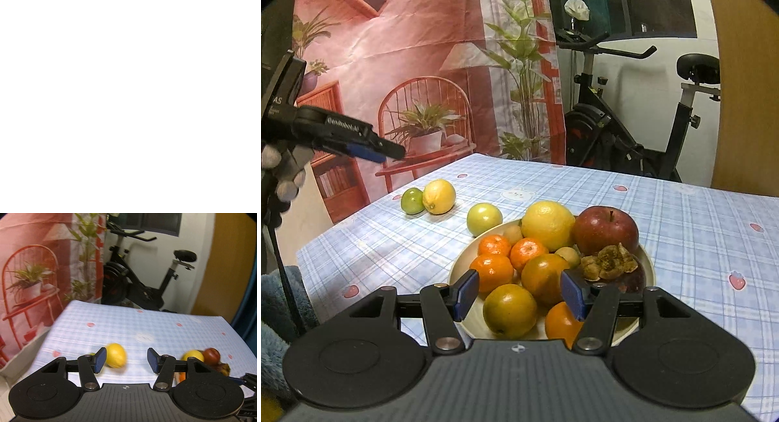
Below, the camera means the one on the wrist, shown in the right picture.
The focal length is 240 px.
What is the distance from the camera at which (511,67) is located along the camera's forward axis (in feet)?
3.152

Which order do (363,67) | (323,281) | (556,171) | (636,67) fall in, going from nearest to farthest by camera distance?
(323,281)
(556,171)
(363,67)
(636,67)

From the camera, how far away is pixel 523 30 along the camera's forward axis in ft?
2.954

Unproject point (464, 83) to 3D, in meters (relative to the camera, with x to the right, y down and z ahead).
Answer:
(-0.229, -0.555, 0.896)

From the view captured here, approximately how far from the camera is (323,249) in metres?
0.321

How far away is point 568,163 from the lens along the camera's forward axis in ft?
4.610

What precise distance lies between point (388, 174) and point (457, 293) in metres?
0.971

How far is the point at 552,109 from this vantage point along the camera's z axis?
115.2 cm

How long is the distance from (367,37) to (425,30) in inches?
9.41

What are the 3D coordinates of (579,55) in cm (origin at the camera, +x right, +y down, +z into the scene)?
(41.6, -108.2, 134.1)

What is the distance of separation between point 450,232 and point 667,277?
284mm

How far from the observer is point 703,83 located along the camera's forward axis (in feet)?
1.997

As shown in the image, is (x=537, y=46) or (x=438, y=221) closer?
(x=438, y=221)

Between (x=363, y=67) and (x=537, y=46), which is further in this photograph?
(x=537, y=46)

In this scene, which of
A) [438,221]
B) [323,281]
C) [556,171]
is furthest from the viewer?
[556,171]

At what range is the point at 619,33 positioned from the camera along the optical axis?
1.106m

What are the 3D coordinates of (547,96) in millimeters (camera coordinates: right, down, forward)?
(146, -596, 1108)

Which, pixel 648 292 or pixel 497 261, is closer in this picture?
pixel 648 292

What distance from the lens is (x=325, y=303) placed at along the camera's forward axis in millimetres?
215

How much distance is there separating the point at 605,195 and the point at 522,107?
847 millimetres

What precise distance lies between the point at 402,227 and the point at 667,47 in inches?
53.41

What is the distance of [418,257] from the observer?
286 mm

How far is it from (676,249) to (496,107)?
97.9 cm
